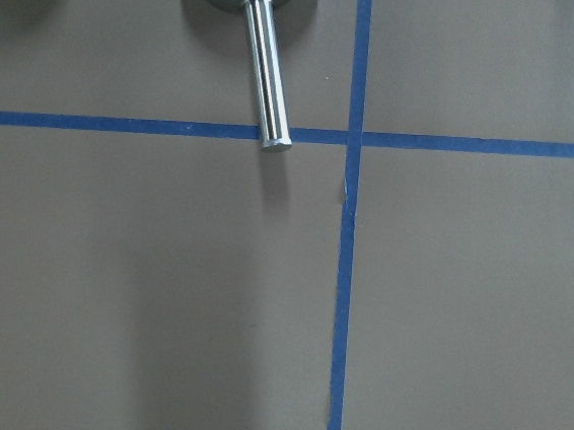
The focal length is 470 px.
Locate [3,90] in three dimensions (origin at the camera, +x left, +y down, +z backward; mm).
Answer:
(206, -90, -337)

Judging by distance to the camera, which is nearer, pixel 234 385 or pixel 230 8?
pixel 230 8

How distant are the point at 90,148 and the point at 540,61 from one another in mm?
321

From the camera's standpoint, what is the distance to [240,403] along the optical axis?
33.6 cm

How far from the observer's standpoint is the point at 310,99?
33.0cm

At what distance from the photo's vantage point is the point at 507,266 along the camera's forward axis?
328mm

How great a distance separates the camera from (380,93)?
329 mm

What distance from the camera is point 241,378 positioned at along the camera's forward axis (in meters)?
0.335

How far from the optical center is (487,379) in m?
0.330

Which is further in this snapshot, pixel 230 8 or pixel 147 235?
pixel 147 235

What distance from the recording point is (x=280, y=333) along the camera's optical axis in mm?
334

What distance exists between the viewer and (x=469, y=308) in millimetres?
329

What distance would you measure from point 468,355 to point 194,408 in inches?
7.79

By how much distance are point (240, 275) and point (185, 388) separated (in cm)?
9.2

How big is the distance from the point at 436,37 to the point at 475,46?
0.089 ft

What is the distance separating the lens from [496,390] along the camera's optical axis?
33.0 centimetres

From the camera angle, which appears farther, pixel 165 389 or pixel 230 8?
pixel 165 389

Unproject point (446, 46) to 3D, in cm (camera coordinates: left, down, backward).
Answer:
(-11.0, -11.7, -32.7)

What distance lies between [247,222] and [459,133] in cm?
16.0

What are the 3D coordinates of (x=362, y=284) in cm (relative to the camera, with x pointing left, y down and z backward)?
(-5.3, 4.9, -33.1)

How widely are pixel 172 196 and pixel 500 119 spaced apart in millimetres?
235
